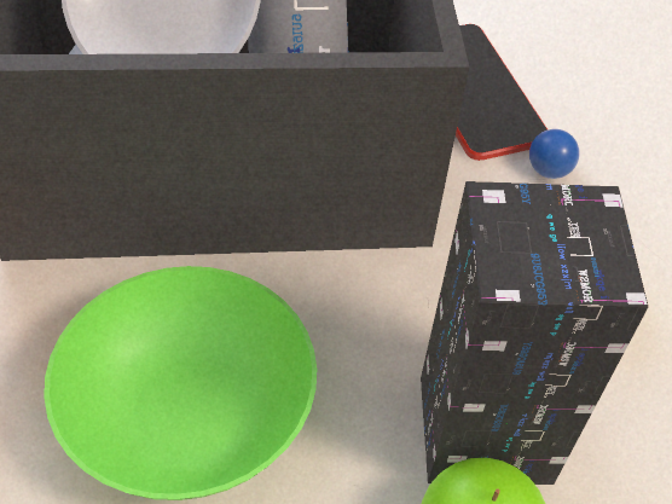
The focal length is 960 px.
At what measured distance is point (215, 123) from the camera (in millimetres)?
579

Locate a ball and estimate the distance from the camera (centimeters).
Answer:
[554, 154], 71.1 centimeters

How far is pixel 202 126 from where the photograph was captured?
0.580 meters

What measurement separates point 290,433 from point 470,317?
0.158 meters

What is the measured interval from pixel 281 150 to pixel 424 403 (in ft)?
0.598

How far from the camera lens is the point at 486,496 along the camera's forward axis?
1.652ft

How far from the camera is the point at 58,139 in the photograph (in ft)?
1.901

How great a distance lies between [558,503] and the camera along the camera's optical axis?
574 millimetres

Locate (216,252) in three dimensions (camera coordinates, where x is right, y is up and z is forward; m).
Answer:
(-0.083, 0.000, 0.676)

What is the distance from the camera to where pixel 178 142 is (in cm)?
58.9

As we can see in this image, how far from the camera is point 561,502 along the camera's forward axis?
574 millimetres

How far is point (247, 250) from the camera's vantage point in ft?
2.225

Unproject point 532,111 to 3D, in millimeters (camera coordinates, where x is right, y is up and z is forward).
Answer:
(160, 114, 773)

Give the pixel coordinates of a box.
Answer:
(528, 324)

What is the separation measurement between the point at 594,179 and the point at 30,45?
43.8 centimetres

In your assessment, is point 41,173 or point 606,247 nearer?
point 606,247

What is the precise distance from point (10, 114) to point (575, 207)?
325 mm
